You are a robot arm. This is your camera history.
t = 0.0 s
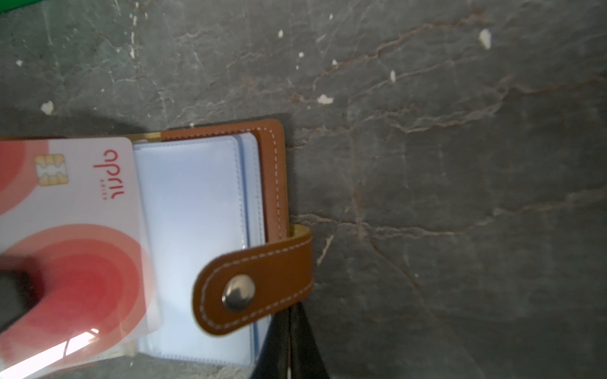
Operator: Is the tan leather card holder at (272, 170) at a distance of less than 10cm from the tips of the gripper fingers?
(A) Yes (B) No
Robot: (A)
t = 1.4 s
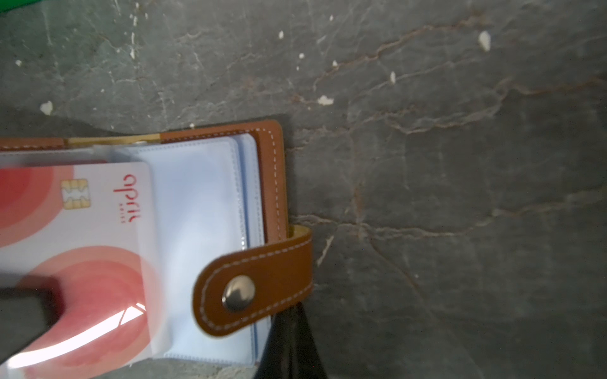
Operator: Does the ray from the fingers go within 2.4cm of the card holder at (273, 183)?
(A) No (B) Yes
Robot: (A)
